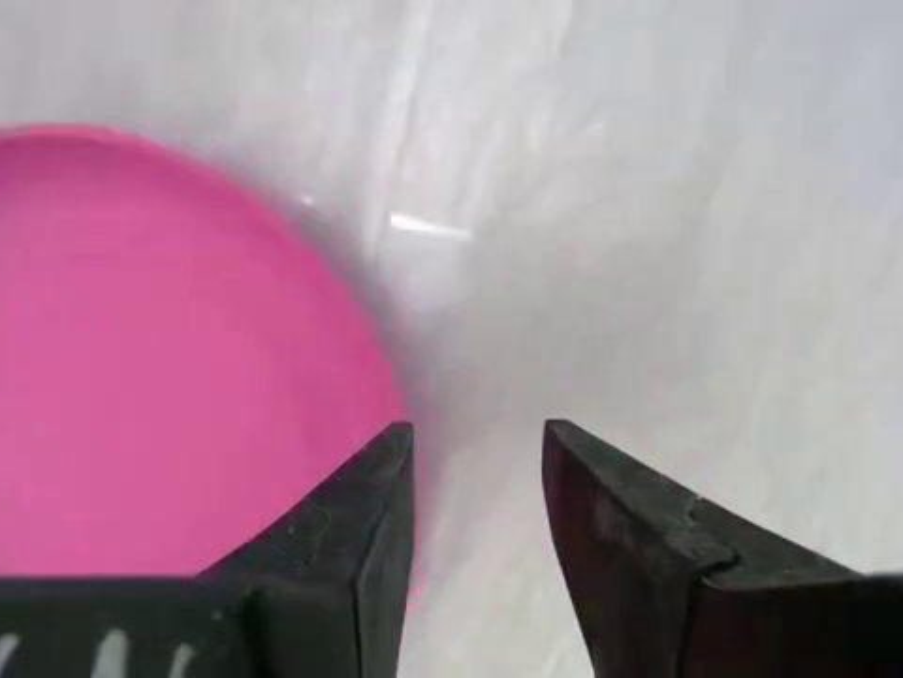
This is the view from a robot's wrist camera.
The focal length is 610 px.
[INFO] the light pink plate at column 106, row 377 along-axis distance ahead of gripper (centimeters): 7.9
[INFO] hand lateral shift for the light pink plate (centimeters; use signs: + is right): -11.1
